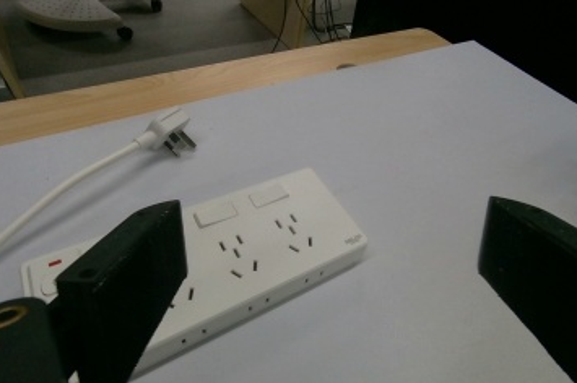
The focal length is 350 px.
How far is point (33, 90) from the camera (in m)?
1.27
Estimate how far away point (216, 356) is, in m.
0.22
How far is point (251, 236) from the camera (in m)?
0.25
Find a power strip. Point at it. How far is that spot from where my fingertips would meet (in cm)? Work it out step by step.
Where the fingertips would meet: pixel (326, 218), depth ≈ 11.4 cm
Power strip: pixel (275, 237), depth ≈ 25.2 cm
Ahead = object depth - fingertip depth = 25.2 - 11.4 = 13.8 cm
Right of the fingertips ≈ -2.4 cm
Down from the fingertips ≈ 2.3 cm
Distance = √(ahead² + right² + down²) = √(13.8² + (-2.4)² + 2.3²) = 14.2 cm
